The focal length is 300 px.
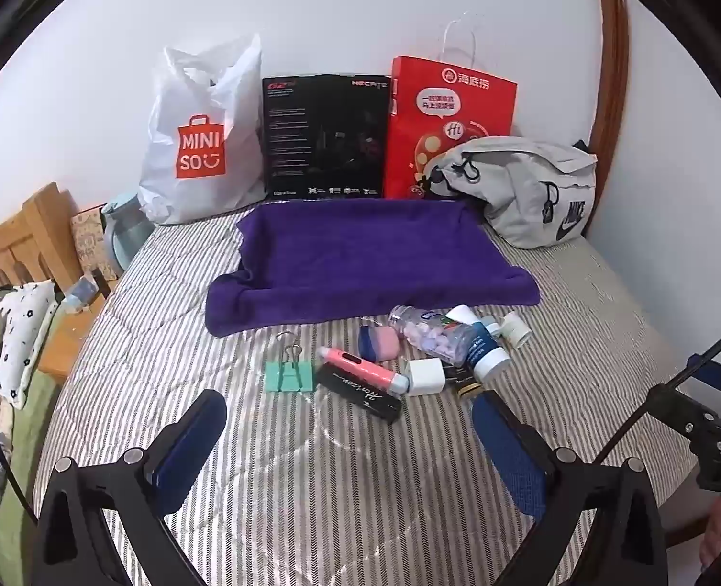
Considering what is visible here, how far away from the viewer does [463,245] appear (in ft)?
1.391

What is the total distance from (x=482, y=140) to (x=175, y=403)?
52.1 cm

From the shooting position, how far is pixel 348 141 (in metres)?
0.456

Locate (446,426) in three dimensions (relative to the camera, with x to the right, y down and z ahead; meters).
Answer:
(0.073, 0.111, 0.222)

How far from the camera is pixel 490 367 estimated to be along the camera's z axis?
0.237m

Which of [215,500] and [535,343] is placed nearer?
[215,500]

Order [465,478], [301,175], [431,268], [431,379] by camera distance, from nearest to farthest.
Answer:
[465,478] → [431,379] → [431,268] → [301,175]

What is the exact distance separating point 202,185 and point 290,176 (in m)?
0.159

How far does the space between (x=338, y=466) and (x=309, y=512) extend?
0.142 feet

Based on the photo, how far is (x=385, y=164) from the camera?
0.489 metres

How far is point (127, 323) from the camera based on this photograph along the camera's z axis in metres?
0.284

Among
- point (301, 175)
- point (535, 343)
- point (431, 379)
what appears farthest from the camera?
point (301, 175)

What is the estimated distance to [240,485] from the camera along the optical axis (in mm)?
175

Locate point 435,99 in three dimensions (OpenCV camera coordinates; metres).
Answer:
(0.122, -0.314, 0.390)

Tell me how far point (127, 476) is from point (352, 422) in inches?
7.68

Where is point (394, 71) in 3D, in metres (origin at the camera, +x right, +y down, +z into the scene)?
(0.058, -0.359, 0.375)

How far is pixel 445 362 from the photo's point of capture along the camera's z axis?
256mm

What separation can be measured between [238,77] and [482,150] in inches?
15.64

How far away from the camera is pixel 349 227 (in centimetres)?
44.3

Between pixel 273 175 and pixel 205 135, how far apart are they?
15.4 centimetres

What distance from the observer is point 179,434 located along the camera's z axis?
69mm

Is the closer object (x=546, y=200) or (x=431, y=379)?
(x=431, y=379)

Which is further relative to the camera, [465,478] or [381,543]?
[465,478]
